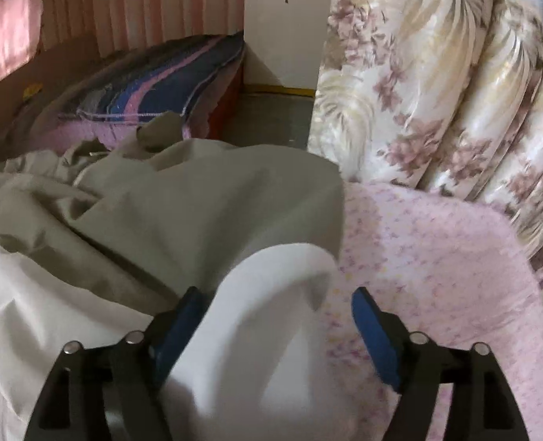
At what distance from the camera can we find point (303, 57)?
1829 millimetres

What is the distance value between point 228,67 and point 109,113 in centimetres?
81.5

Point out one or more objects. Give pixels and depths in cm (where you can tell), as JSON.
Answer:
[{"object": "pink flowered sheet", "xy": [433, 265], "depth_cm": 15.5}, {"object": "flowered curtain", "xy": [453, 104], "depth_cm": 14.0}, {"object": "garment", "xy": [182, 202]}]

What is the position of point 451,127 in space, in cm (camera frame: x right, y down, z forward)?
(17.2, -9.1, 17.1)

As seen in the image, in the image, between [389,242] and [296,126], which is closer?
[389,242]

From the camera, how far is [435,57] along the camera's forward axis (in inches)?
4.59

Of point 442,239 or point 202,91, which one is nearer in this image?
point 442,239

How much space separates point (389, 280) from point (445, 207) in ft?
0.39

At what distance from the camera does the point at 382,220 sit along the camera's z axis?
18.1cm

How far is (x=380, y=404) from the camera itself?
3.76 inches

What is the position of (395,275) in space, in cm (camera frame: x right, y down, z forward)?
(8.7, 3.8, 15.0)

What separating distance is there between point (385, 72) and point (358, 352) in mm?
222

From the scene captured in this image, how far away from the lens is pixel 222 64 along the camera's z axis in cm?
122.1

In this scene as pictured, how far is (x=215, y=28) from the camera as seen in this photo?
6.797 feet

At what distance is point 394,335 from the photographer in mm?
70

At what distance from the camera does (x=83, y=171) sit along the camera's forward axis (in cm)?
19.0

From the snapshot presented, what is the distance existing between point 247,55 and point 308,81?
62.3 centimetres

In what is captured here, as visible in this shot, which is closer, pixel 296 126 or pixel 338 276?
pixel 338 276
